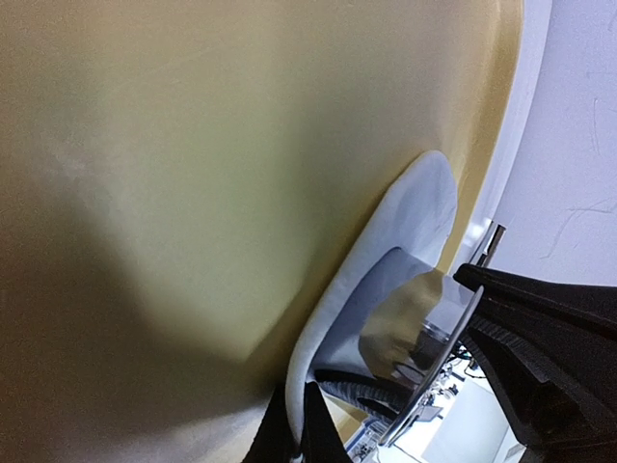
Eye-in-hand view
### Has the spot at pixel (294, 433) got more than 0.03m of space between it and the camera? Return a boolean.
True

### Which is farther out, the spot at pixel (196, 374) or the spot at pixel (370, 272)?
The farther one is the spot at pixel (370, 272).

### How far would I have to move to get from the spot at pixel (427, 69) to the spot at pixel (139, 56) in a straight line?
About 0.072m, straight-line.

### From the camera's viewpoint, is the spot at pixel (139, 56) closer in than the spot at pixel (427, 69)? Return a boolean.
True

